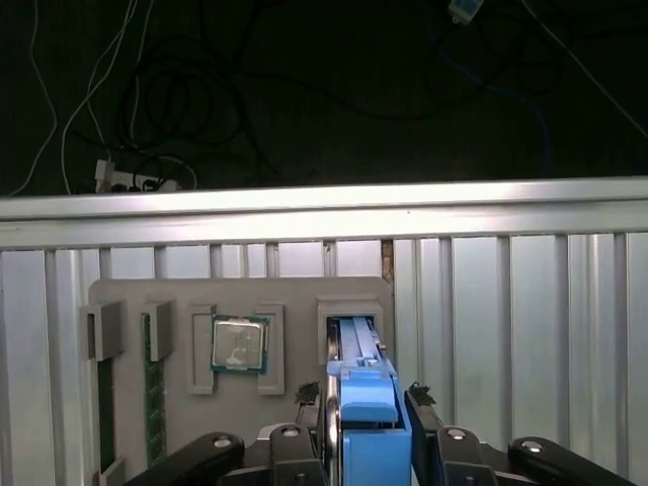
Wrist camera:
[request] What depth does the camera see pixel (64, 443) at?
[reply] 0.285 metres.
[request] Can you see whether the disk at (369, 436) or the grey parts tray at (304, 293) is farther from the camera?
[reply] The grey parts tray.
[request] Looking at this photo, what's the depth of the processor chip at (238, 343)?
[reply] 0.259 metres.
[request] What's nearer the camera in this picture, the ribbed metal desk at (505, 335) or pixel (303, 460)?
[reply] Pixel (303, 460).
